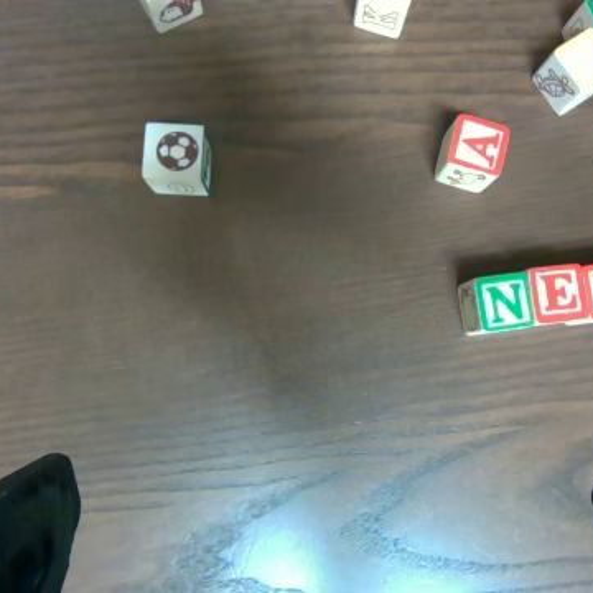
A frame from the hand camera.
fingertip move to the cube at x=582, y=65	right by 0.138 meters, up by 0.058 meters, forward by 0.251 meters
